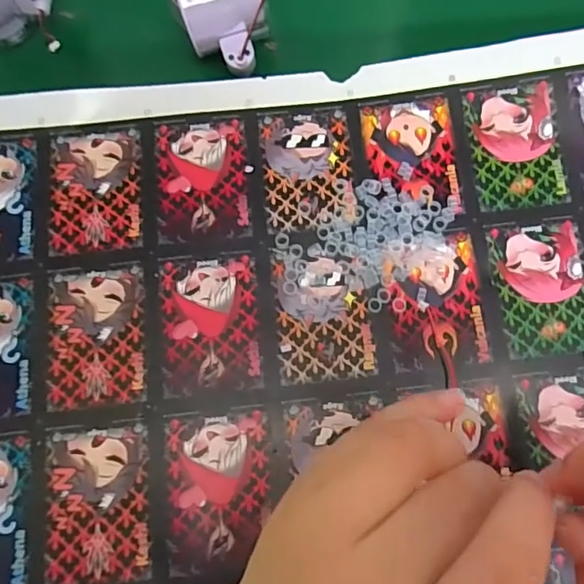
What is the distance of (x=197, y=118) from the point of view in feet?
1.128

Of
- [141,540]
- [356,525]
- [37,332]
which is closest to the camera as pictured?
[356,525]

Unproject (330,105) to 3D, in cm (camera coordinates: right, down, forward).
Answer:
(2.6, -12.4, 34.2)

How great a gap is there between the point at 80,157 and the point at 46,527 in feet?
0.717

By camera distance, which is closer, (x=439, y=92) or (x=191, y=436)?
(x=191, y=436)

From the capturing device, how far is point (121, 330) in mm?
318

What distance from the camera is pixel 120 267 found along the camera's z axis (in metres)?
0.326

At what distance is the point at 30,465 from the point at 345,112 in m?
0.282

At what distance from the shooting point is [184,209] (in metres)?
0.330

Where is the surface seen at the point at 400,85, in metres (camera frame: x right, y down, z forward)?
(0.071, -0.135, 0.335)

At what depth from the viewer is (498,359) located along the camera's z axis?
29.6cm

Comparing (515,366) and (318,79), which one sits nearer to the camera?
(515,366)

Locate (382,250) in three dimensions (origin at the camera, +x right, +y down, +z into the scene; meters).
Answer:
(0.055, -0.026, 0.314)

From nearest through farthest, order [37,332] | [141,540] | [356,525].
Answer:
[356,525]
[141,540]
[37,332]

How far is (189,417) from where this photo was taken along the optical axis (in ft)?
1.000

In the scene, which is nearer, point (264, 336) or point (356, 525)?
point (356, 525)

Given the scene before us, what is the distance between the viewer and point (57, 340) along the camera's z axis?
322 mm

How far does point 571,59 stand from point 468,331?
18.6 cm

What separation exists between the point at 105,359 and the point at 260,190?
5.37 inches

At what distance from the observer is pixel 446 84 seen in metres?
0.331

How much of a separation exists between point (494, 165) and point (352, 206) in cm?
9.6

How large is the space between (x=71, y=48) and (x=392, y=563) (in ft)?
2.099

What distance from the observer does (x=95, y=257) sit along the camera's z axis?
330 mm
